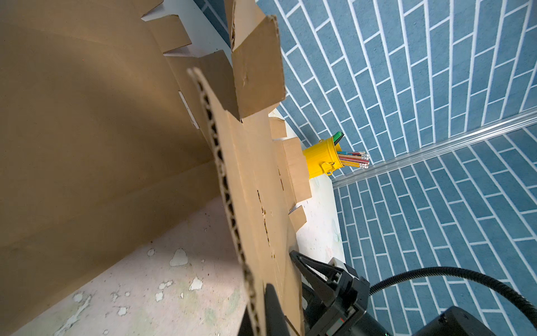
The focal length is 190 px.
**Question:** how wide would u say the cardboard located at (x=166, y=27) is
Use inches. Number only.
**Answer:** 2.0

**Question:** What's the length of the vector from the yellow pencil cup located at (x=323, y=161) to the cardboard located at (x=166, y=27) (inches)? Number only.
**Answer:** 17.7

